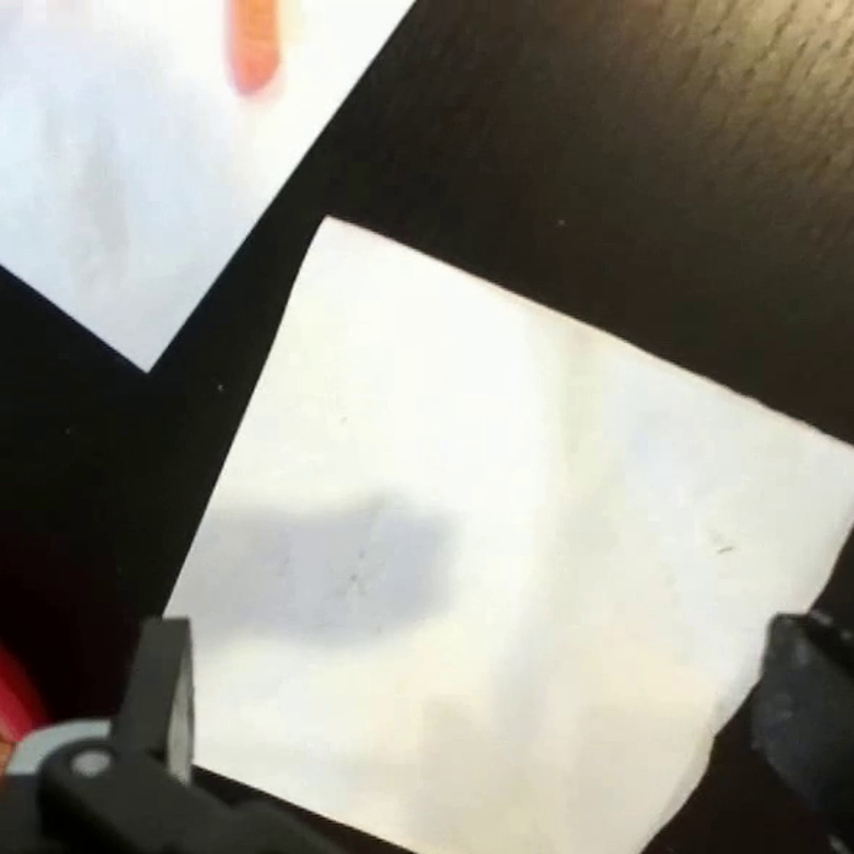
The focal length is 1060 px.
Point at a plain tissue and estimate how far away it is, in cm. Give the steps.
Position in the image: (524, 565)
Opposite edges: (391, 842), (609, 335)
Apparent size = sqrt((609 - 391)**2 + (842 - 335)**2) = 552 px
Physical size ~ 17.1 cm
Depth = focal length * physical size / apparent size = 1060 * 17.1 / 552 = 32.8 cm
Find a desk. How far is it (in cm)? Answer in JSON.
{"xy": [685, 187], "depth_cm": 26.5}
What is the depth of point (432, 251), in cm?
27.6
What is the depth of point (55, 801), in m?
0.11
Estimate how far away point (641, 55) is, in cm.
25.6
